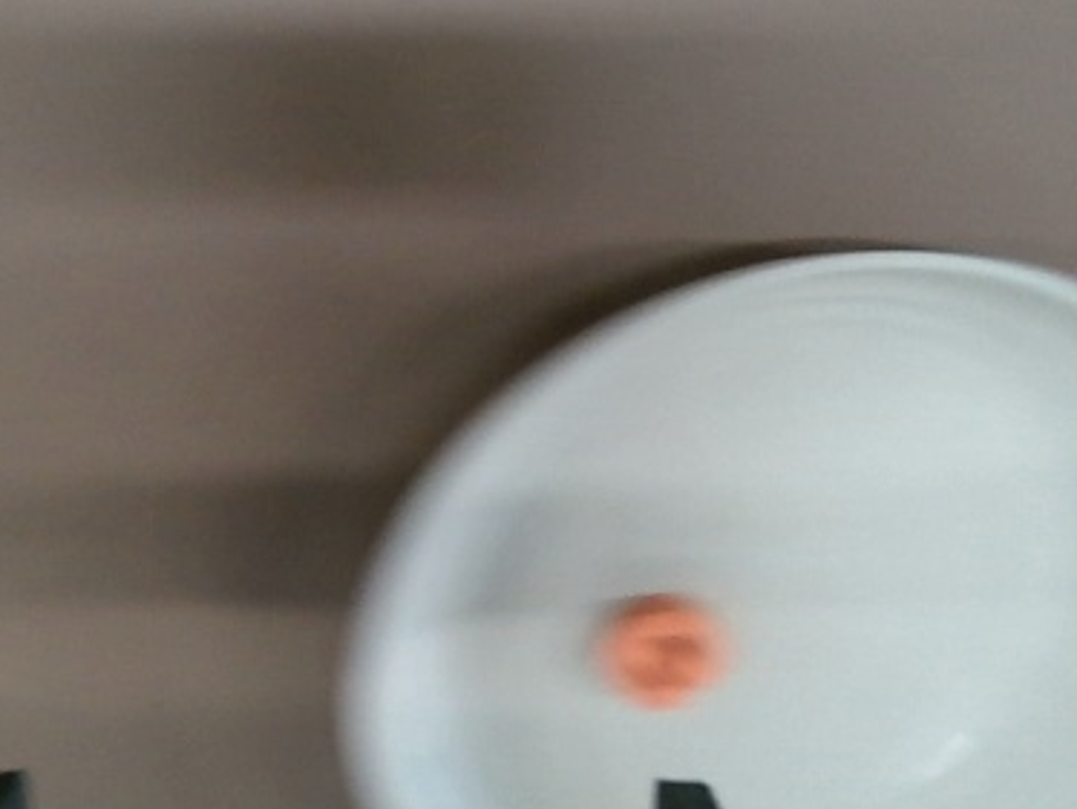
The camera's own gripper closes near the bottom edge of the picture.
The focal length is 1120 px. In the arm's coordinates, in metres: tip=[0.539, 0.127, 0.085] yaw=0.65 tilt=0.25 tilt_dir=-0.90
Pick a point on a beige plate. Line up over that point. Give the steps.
Beige plate: at (994, 430)
Going straight down, the gripper lands at: (369, 530)
Offset right in the image ~ 0.133 m
Offset up in the image ~ 0.023 m
Image right, in the arm's axes = (cos(yaw), sin(yaw)) = (cos(0.65), sin(0.65)) = (0.796, 0.605)
Image up, in the arm's axes = (-sin(yaw), cos(yaw)) = (-0.605, 0.796)
Move = offset right * image right + offset up * image up = 0.133 * (0.796, 0.605) + 0.023 * (-0.605, 0.796) = (0.092, 0.099) m
New position = tip + move = (0.539, 0.127) + (0.092, 0.099) = (0.631, 0.226) m
Length of the move = sqrt(0.092**2 + 0.099**2) = 0.135 m
Lined up before the move (within 0.02 m)? 0.135 >= 0.02, so no
